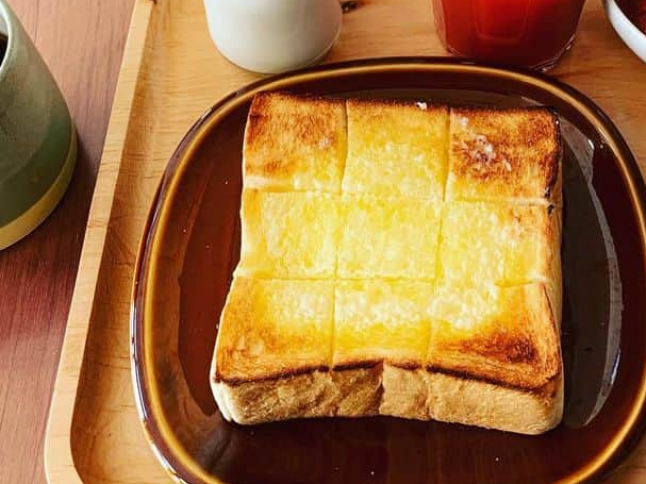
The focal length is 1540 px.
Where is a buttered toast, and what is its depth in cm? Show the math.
Position in the image: (397, 265)
Endpoints: (225, 306), (559, 231)
Size in pixels = √((559 - 225)² + (306 - 231)²) = 342 px
Physical size ≈ 12.2 cm
Distance from the camera = focal length × physical size / size in pixels = 1540 × 12.2 / 342 = 54.9 cm
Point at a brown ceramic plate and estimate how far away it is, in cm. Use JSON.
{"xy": [380, 444], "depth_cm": 54.2}
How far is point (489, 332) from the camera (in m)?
0.54
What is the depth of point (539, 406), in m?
0.53
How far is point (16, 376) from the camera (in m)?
0.57
